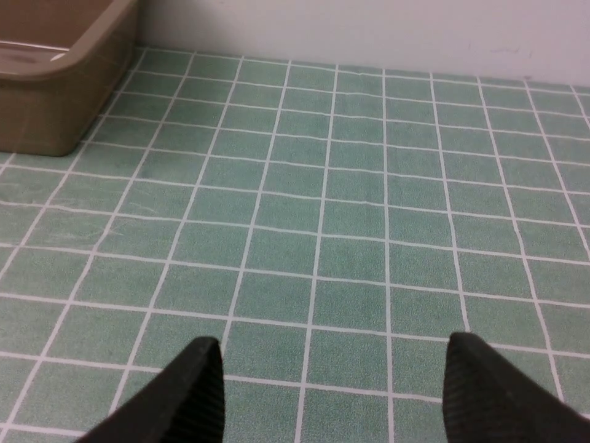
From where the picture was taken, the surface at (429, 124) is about 49.1 cm away.
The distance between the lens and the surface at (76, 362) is 30.3 cm.
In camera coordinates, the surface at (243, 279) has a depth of 35.1 cm.
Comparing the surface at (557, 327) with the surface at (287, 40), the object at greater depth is the surface at (287, 40).
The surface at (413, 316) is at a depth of 33.4 cm.
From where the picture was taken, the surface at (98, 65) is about 43.6 cm away.
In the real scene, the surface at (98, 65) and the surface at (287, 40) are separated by 19.8 cm, point to point.
